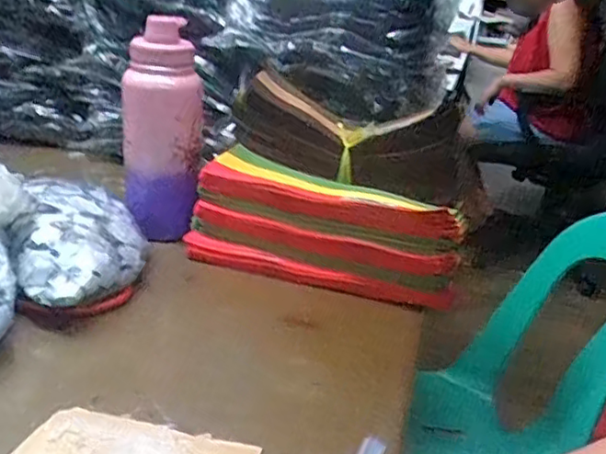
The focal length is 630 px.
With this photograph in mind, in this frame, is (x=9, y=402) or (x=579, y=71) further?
(x=579, y=71)

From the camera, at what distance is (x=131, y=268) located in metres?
0.649

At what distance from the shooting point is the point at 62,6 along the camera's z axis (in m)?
0.991

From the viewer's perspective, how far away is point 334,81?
0.834 m

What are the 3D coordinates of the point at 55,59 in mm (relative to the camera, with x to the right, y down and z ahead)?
(-401, -273, 1033)

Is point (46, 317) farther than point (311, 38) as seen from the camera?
No

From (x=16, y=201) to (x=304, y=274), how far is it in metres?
0.302

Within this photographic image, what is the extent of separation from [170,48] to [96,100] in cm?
37.3

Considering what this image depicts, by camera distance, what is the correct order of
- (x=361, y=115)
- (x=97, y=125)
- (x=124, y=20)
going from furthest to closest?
(x=97, y=125), (x=124, y=20), (x=361, y=115)

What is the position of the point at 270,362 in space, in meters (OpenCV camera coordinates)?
(-0.029, 0.125, 0.576)

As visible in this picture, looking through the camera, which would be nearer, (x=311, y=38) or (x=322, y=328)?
(x=322, y=328)

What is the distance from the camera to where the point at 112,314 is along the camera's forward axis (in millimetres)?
633

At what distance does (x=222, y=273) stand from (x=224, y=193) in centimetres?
9.2

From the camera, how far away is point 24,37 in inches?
40.63

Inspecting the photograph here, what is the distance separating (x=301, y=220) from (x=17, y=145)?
668 mm

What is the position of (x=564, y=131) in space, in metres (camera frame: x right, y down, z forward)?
(1.133, -0.413, 2.669)

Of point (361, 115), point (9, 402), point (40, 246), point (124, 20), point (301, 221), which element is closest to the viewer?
point (9, 402)

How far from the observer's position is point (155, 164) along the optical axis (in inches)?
30.24

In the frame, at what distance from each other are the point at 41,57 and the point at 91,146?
16.1 cm

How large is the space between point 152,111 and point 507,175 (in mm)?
2169

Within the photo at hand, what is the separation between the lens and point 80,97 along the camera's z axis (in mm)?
1052

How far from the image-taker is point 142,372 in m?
0.541

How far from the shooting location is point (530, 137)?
251.0 centimetres
